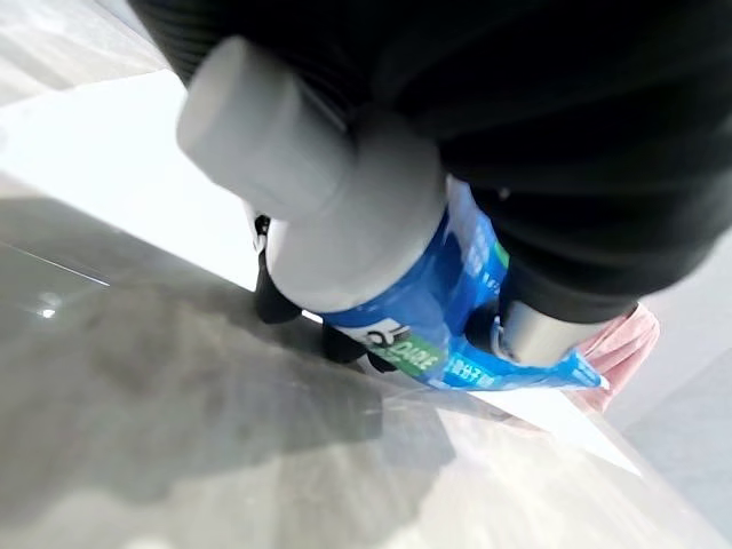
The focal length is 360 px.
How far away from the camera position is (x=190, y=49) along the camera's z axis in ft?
0.197

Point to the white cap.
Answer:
(246, 114)

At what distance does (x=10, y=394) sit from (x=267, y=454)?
6.6cm

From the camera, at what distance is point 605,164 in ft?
0.169

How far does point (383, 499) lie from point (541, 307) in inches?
3.73

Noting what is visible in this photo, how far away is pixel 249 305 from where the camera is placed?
5.65 inches

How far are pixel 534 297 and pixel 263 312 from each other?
92 mm

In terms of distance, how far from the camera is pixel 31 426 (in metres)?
0.075

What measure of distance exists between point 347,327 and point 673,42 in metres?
0.084

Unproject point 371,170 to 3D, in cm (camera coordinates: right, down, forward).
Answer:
(-0.1, -2.3, 6.7)

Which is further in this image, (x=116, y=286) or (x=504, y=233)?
(x=116, y=286)

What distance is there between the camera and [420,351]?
0.391 ft

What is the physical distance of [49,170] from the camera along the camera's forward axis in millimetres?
122

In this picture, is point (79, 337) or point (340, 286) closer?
point (340, 286)

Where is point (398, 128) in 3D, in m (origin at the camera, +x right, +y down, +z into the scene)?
(0.004, -0.032, 0.069)

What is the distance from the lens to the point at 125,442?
8.7cm

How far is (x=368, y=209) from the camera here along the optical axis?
0.070 m

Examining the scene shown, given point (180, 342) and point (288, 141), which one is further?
point (180, 342)
